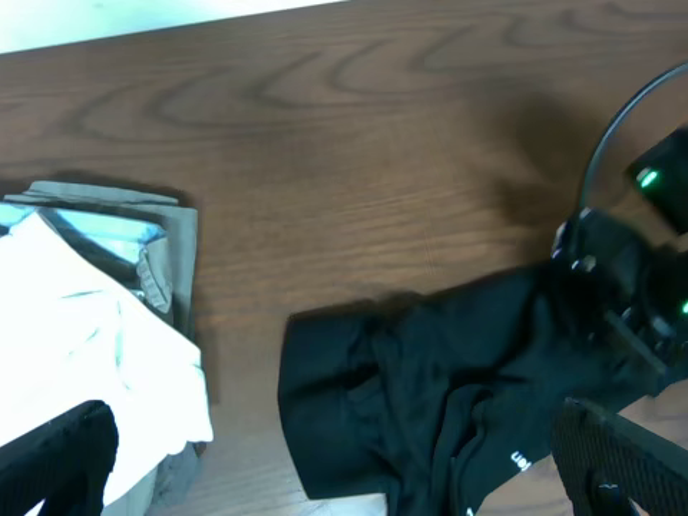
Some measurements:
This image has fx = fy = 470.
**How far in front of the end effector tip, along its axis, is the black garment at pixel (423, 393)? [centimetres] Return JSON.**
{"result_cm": 27.0}

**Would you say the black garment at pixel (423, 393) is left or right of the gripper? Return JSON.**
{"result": "right"}

